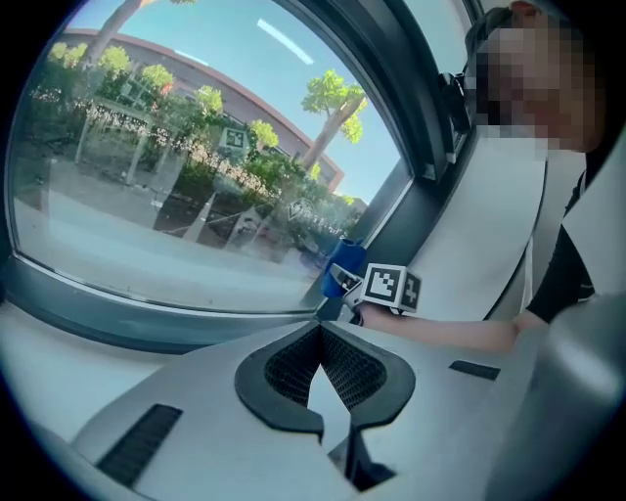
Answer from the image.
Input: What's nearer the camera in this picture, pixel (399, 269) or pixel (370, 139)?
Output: Pixel (399, 269)
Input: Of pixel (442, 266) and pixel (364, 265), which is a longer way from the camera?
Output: Pixel (364, 265)
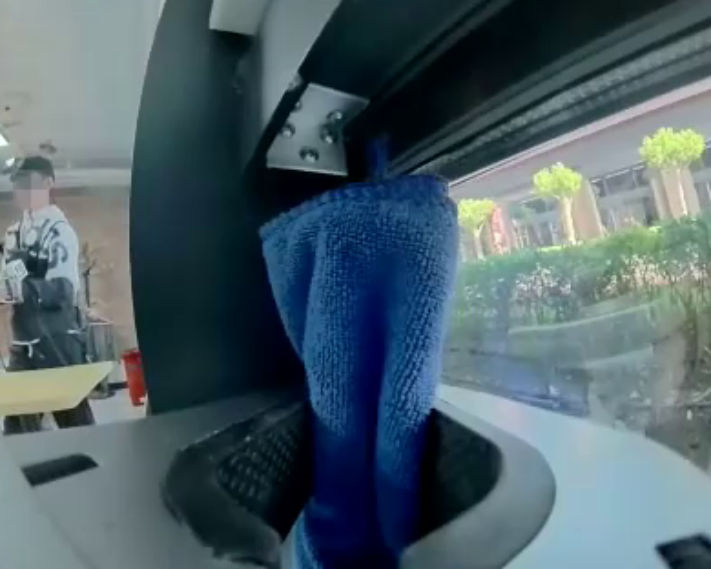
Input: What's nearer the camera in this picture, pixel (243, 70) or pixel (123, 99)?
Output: Pixel (243, 70)
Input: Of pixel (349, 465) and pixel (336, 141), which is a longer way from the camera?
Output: Pixel (336, 141)
